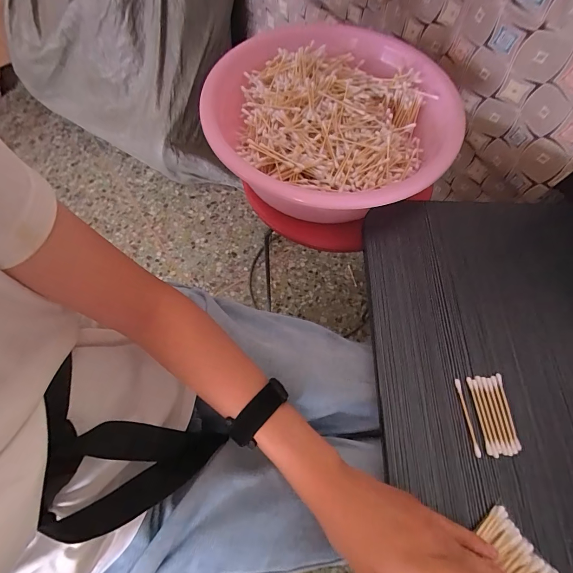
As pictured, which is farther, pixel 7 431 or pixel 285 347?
pixel 285 347

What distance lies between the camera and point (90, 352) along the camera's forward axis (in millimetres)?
332

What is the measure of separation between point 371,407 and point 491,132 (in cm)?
53.0

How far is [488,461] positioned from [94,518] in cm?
34.9

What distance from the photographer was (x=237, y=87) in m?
0.478

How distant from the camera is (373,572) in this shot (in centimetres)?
23.6

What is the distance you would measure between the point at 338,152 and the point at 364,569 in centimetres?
43.7

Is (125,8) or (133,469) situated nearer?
(133,469)

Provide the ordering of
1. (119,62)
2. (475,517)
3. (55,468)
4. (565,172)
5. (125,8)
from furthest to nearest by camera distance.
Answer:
1. (119,62)
2. (125,8)
3. (565,172)
4. (475,517)
5. (55,468)

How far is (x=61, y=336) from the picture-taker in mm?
300

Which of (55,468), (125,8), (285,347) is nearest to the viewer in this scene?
(55,468)

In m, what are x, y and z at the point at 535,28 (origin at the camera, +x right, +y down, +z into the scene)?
(0.325, -0.338, 0.434)

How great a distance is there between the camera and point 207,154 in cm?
97.6

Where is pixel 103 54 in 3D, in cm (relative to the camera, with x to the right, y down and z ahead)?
(-43.6, -55.3, 78.9)

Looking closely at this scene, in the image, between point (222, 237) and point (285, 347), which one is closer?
point (285, 347)

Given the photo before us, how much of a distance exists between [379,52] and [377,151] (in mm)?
204

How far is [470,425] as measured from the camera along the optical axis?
0.319 metres

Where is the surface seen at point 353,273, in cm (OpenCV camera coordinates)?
(19.6, -3.7, 97.1)

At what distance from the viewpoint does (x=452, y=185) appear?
740 mm

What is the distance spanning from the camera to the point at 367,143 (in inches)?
17.77

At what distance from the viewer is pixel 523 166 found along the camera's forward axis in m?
0.558

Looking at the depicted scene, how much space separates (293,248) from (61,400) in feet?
2.491

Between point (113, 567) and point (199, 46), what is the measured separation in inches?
38.10
